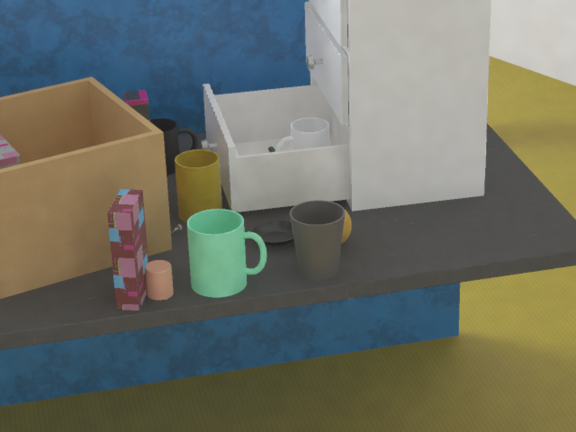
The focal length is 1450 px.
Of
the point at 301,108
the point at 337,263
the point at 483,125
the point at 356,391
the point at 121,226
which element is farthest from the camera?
the point at 356,391

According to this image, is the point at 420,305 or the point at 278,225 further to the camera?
the point at 420,305

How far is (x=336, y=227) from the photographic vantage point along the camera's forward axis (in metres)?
2.344

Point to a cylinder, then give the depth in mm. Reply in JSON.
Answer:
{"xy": [158, 280], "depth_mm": 2329}

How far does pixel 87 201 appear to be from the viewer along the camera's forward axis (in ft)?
7.806

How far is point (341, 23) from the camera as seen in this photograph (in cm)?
246.8

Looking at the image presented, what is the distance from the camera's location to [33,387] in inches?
124.40

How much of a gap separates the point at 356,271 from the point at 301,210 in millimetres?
138

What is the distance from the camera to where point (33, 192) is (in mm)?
2322

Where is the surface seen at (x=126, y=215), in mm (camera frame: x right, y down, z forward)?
(-250, -1, 2242)

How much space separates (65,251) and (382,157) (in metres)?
0.588

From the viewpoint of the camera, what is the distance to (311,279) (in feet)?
7.849

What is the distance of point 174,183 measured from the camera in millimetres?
2736

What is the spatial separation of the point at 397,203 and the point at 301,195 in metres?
0.174

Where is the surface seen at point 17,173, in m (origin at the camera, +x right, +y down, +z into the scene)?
(-0.428, -0.068, 2.295)

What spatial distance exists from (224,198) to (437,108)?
1.405ft

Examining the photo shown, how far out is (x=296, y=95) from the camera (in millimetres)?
2831

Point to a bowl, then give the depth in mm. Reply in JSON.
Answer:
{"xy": [274, 231], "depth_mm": 2539}

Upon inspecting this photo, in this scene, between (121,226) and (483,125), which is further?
(483,125)
